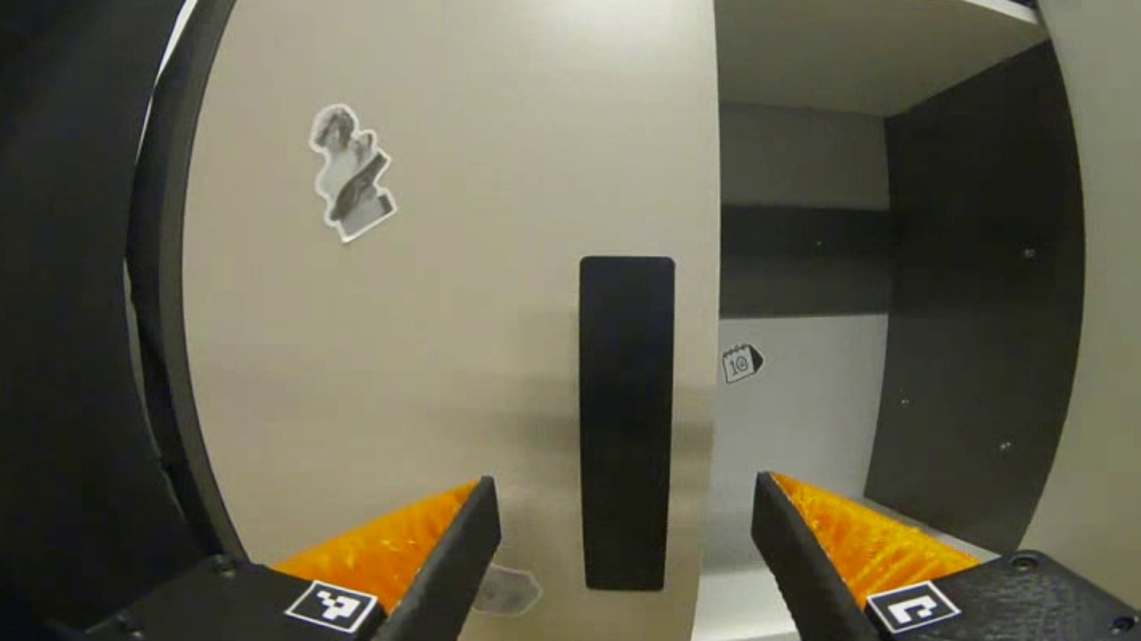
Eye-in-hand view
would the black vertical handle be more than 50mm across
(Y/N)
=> N
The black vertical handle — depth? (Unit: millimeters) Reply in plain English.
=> The black vertical handle sits about 155mm away.
